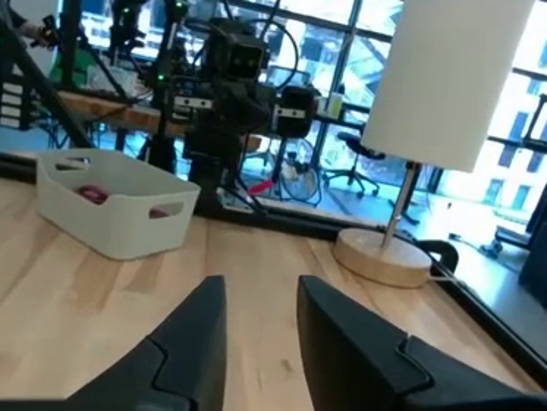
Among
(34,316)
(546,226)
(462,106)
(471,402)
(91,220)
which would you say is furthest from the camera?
(546,226)

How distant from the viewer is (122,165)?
0.677 meters

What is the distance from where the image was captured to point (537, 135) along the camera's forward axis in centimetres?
436.5

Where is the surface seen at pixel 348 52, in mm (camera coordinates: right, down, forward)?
(665, -1392, 4467)

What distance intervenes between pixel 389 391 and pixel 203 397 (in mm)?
25

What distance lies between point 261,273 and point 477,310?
0.935ft

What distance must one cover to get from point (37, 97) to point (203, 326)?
2.319 feet

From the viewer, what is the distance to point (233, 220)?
2.532 feet

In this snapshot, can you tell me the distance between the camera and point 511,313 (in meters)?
3.043

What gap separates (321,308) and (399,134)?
585mm

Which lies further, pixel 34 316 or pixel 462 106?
pixel 462 106

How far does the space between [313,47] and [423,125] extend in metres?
4.056

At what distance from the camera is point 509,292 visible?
338.8 cm

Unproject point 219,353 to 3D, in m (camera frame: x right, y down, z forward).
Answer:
(-0.009, 0.025, 0.079)

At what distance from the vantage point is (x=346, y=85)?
4.529 m

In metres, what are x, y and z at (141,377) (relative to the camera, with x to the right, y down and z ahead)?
(-0.017, 0.022, 0.060)

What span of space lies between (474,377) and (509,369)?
1.784 ft

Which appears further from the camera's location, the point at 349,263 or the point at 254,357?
the point at 349,263

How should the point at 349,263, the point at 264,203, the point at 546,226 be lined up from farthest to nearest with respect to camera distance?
the point at 546,226
the point at 264,203
the point at 349,263

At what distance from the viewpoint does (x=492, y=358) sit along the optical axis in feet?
1.790

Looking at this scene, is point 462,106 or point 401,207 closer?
point 462,106

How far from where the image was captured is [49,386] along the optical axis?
1.057 feet

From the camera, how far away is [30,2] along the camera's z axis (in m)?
3.008
